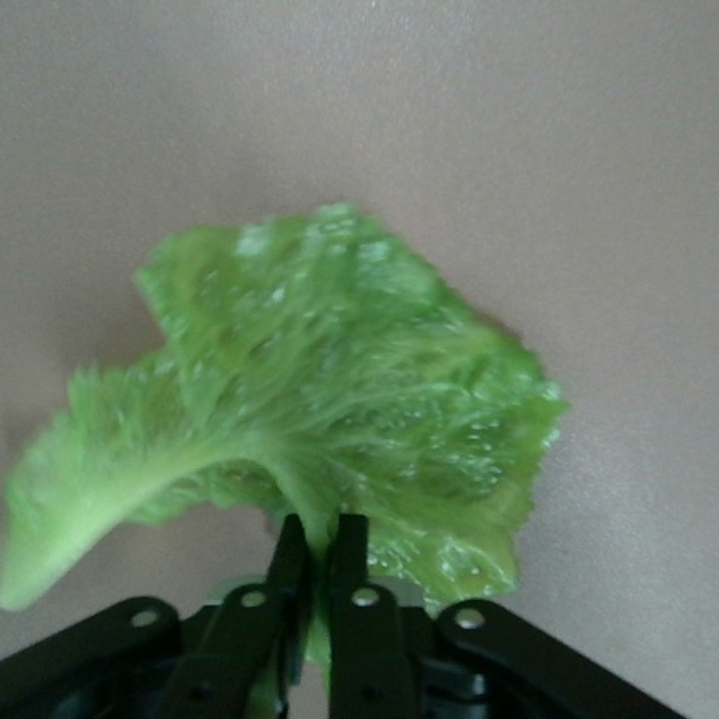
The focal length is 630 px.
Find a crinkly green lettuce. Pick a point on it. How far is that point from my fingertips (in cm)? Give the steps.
Where the fingertips would meet: pixel (324, 575), depth ~ 16.4 cm
Crinkly green lettuce: pixel (311, 414), depth ~ 14.3 cm
Forward = object depth - fingertip depth = 14.3 - 16.4 = -2.1 cm
Right of the fingertips ~ -0.2 cm
Down from the fingertips ~ -4.5 cm
Straight-line distance = sqrt(forward**2 + right**2 + down**2) = sqrt((-2.1)**2 + (-0.2)**2 + (-4.5)**2) = 5.0 cm
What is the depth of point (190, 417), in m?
0.145
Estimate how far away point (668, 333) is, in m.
0.172
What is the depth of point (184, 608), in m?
0.189
